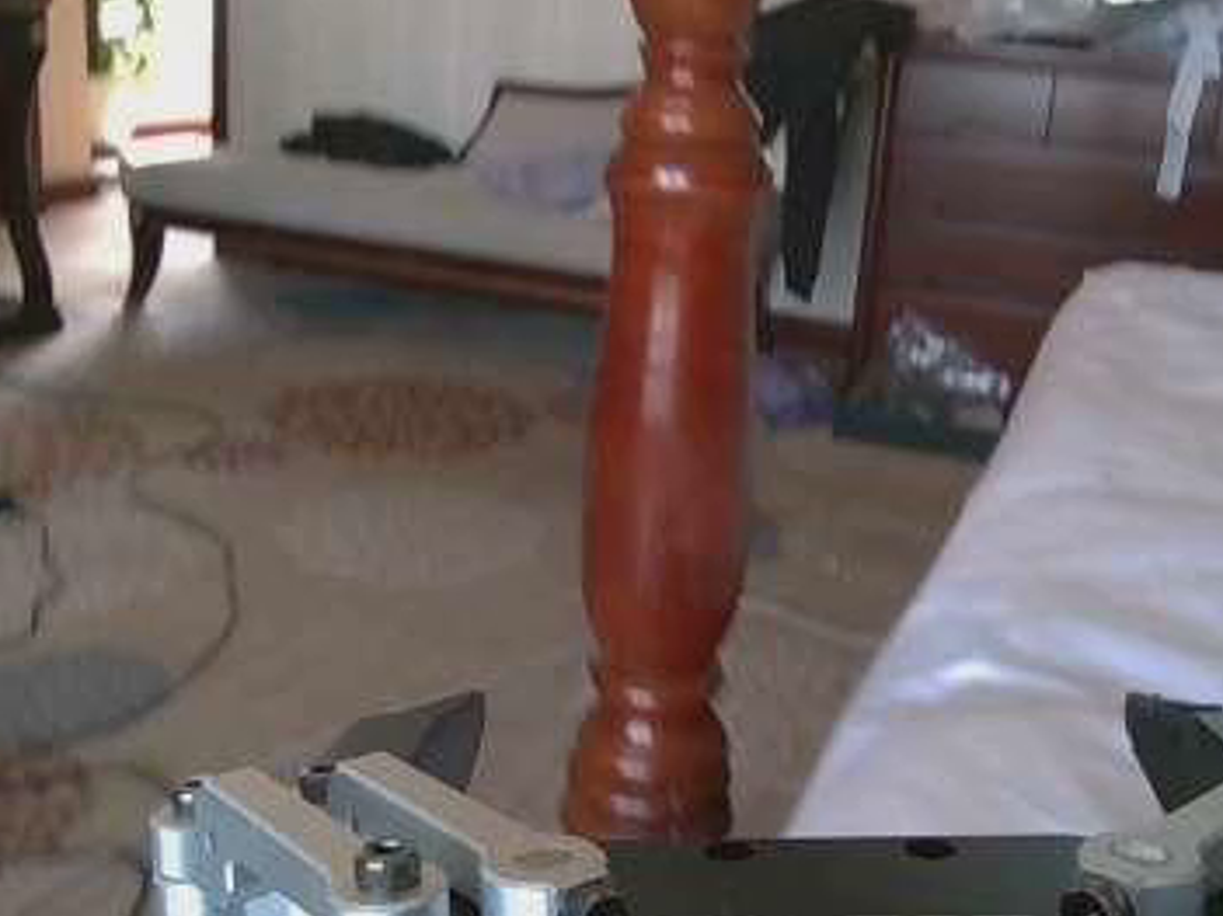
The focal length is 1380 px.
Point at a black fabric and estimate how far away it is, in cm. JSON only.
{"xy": [360, 141], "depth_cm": 389.5}
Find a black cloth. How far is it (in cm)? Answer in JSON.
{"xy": [810, 40], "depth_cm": 290.0}
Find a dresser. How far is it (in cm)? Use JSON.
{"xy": [1019, 151], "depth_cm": 313.1}
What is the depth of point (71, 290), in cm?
363.2
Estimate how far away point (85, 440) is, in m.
2.588
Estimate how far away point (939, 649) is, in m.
0.685
